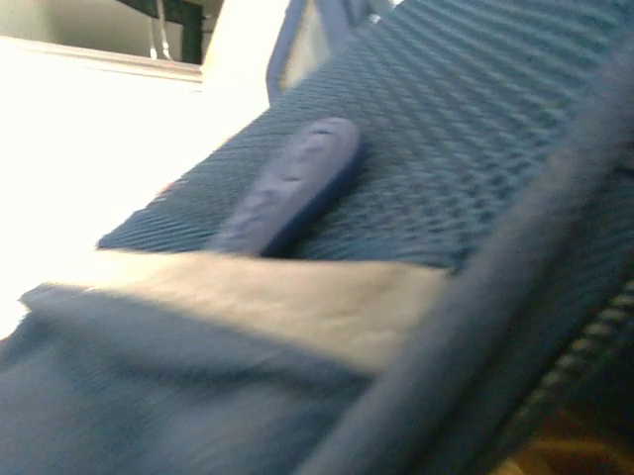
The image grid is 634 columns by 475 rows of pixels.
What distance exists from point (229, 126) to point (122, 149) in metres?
0.247

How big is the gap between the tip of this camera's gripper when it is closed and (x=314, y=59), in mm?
214

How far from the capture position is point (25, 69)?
27.16 inches

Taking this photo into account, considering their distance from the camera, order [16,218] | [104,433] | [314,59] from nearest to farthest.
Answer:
[104,433], [314,59], [16,218]

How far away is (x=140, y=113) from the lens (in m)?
0.774

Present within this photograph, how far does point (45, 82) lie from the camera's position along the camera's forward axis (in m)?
0.702

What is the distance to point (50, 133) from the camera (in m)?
0.694

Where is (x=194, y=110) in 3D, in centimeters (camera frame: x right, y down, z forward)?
(-25.5, -26.5, 82.6)

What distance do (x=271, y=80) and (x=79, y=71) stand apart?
61.3 cm

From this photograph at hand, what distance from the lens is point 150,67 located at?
2.593 feet

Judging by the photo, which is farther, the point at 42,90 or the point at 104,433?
the point at 42,90

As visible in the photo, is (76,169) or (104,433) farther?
(76,169)

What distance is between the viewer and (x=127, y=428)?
0.060m

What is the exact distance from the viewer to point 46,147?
2.259 feet

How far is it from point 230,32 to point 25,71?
1.275 feet

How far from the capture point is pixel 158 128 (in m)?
0.785

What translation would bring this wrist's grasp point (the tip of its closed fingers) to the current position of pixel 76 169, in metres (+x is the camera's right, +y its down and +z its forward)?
(-0.435, -0.153, 0.613)

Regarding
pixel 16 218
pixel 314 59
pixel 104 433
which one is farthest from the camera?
pixel 16 218

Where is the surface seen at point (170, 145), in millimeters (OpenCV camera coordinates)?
(-293, -182, 792)

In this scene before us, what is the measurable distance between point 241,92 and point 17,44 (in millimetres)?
447

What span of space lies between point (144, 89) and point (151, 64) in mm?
55

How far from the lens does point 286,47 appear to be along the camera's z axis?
28.9 cm

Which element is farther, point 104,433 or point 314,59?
point 314,59

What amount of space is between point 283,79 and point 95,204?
0.568m

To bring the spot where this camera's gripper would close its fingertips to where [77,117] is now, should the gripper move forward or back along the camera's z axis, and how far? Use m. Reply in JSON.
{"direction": "forward", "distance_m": 0.625}

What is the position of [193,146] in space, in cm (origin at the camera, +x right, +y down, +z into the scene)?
(-25.3, -18.4, 81.3)
